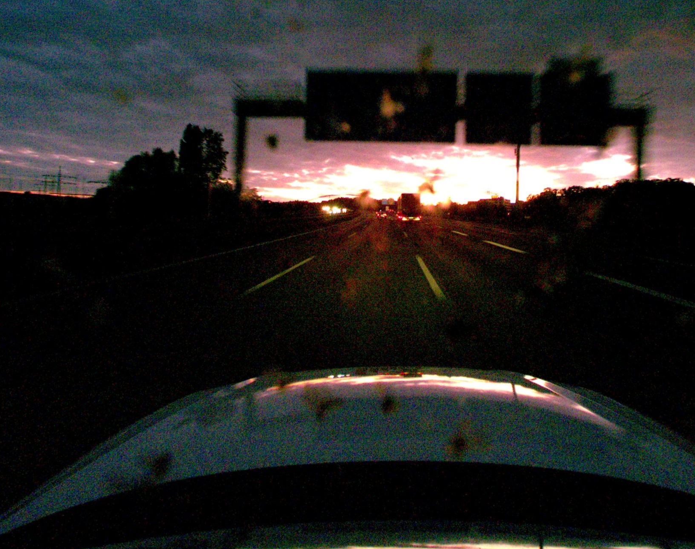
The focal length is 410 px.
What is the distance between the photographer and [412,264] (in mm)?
12029

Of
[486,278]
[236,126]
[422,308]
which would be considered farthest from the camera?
[236,126]

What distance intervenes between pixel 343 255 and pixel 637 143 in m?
19.8

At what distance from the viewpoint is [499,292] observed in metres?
7.62

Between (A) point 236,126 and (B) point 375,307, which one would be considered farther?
(A) point 236,126

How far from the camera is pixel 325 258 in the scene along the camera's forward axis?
14058 mm

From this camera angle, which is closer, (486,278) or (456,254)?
(486,278)

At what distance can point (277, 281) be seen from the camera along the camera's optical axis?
9.72 metres

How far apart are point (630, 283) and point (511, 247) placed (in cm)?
866

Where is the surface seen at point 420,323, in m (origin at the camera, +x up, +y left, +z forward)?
(-0.66, -1.01, 5.84)

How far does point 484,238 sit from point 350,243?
7.33 meters

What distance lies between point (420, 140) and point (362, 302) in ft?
60.3

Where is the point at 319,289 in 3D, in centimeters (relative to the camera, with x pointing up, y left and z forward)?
(-28, 56, 851)

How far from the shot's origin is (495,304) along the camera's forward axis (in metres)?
6.69

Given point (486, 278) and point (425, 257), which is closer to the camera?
point (486, 278)

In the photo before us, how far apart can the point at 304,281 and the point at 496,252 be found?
836 cm

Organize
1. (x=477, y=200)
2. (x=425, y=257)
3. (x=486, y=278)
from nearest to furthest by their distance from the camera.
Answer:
(x=486, y=278) → (x=425, y=257) → (x=477, y=200)

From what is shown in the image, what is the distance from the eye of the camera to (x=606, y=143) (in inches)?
857

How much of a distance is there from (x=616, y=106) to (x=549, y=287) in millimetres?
20010

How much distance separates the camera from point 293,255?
15.6 m

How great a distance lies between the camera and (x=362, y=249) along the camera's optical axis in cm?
1784

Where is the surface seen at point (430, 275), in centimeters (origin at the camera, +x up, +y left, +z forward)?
(-5, -197, 982)

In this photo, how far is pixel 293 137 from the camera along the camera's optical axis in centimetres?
2406
